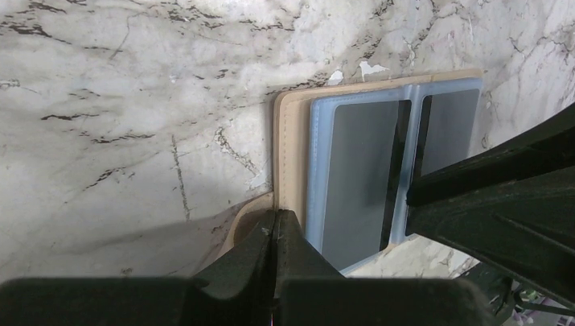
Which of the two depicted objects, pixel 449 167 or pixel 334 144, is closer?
pixel 334 144

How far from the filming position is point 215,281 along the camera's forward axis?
74mm

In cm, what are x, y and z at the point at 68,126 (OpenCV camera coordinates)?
(-6.2, -1.0, 9.9)

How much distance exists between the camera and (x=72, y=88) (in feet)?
0.319

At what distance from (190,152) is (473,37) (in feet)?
0.601

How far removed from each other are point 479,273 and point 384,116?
0.818ft

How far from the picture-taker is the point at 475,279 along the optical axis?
12.90 inches

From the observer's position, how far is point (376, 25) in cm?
15.8

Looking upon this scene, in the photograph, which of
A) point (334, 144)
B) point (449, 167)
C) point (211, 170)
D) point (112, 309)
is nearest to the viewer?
point (112, 309)

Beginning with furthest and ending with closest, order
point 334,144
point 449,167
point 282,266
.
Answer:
point 449,167 → point 334,144 → point 282,266

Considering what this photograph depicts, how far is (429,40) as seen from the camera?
184mm

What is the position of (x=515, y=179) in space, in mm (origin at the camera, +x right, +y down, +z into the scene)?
(103, 8, 153)

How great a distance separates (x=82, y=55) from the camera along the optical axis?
0.317ft

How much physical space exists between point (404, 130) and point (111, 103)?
136 millimetres

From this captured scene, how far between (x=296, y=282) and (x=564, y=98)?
0.406m

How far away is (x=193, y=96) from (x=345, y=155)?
73mm

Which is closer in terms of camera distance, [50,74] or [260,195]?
[50,74]

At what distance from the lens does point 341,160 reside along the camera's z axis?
0.157 meters

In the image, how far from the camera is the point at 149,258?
12.4 cm

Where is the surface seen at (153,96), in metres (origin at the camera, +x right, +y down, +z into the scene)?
(-0.042, -0.021, 0.110)

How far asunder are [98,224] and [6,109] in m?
0.041

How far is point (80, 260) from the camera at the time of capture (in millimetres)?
111
